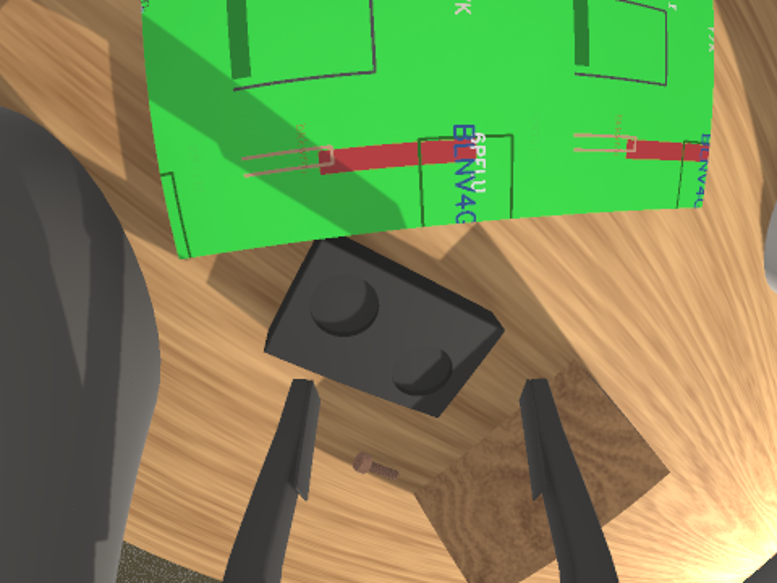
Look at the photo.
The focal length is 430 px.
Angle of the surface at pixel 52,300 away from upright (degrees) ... 5
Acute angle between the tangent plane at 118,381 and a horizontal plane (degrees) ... 85
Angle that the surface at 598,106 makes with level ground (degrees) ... 0
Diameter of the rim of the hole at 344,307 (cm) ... 2.3
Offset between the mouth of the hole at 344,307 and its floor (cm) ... 0.3
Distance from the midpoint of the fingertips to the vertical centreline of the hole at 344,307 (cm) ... 2.8
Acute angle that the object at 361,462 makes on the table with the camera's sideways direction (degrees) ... 37
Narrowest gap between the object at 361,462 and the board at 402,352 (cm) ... 4.0
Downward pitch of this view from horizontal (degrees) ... 63
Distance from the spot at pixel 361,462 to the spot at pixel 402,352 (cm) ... 6.6
